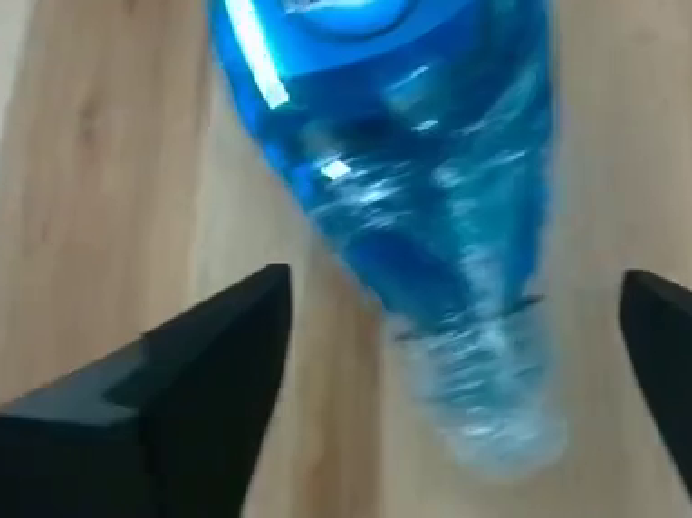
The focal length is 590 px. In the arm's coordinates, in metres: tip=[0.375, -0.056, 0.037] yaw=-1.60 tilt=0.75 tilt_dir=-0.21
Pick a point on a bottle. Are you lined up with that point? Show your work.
Bottle: at (381, 28)
Spot straight below the gripper: (469, 299)
Error right in the picture ≈ -0.019 m
Error up in the picture ≈ 0.044 m
Picture right, in the arm's axes = (cos(yaw), sin(yaw)) = (cos(-1.60), sin(-1.60)) = (-0.029, -1.000)
Picture up, in the arm's axes = (-sin(yaw), cos(yaw)) = (1.000, -0.029)
Move = error right * picture right + error up * picture up = -0.019 * (-0.029, -1.000) + 0.044 * (1.000, -0.029) = (0.045, 0.018) m
New position = tip + move = (0.375, -0.056) + (0.045, 0.018) = (0.420, -0.038) m
Distance to move = sqrt(0.045^2 + 0.018^2) = 0.048 m
Lined up (within 0.02 m)? 0.048 >= 0.02, so no
